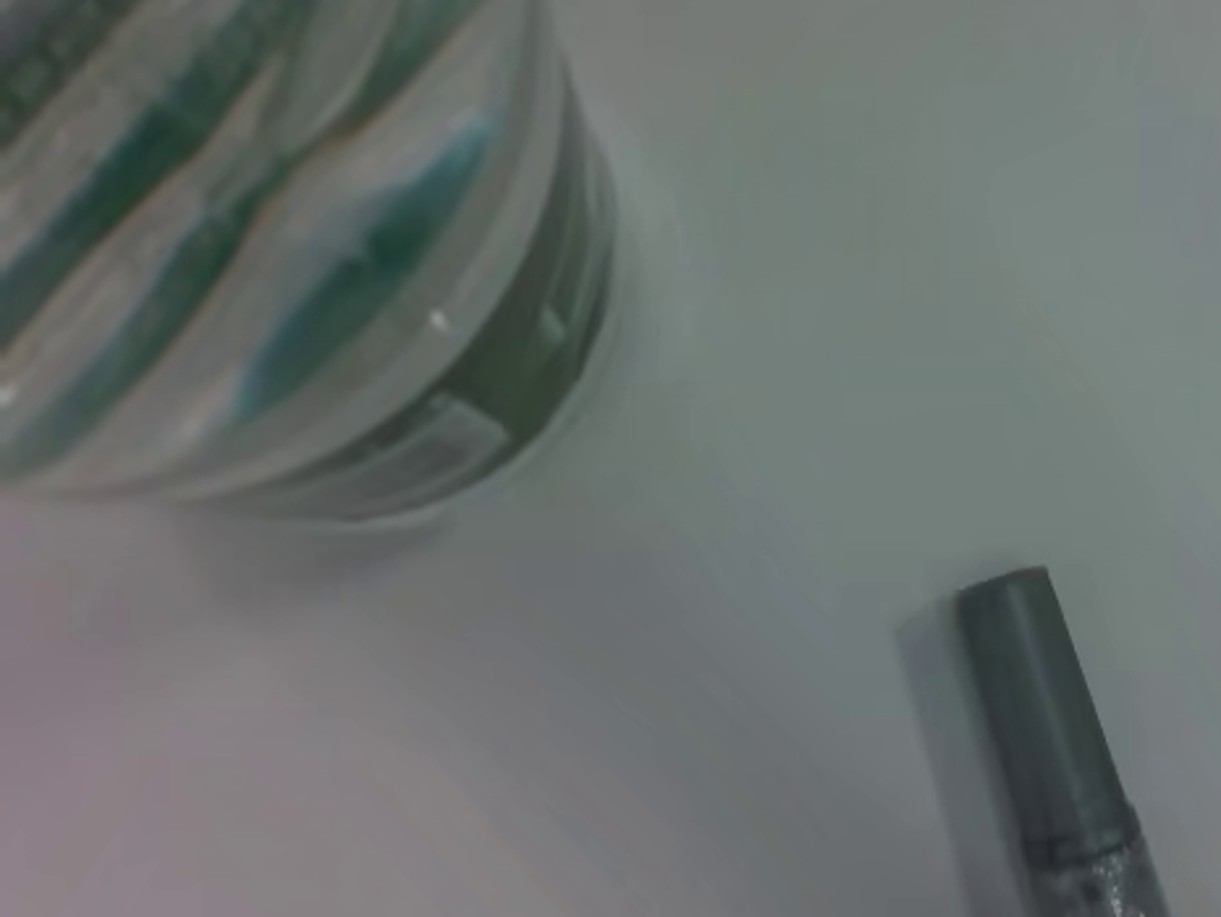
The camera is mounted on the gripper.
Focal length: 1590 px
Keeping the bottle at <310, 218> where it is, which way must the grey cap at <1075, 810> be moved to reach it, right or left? left
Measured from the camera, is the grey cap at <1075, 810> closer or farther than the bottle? farther
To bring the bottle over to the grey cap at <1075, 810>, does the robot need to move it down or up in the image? down
